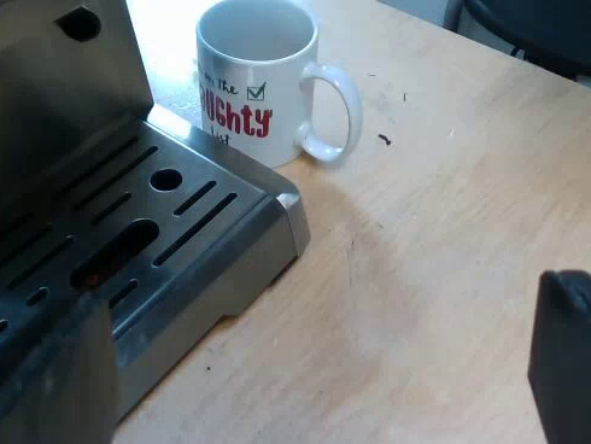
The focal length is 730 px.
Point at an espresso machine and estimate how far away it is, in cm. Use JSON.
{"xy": [15, 95], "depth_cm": 38.1}
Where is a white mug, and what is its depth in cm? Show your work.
Location: (256, 81)
Edges: (198, 85), (347, 76)
Span in pixels = √((347 - 198)² + (85 - 76)²) = 149 px
Real span ≈ 10.2 cm
Depth = focal length · real span / span in pixels = 730 · 10.2 / 149 = 50.0 cm
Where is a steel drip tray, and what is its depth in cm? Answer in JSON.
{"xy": [226, 276], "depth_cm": 39.2}
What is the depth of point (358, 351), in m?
0.42
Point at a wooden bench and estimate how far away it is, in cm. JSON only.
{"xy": [474, 227], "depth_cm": 49.1}
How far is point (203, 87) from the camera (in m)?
0.49
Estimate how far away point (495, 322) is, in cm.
43.7
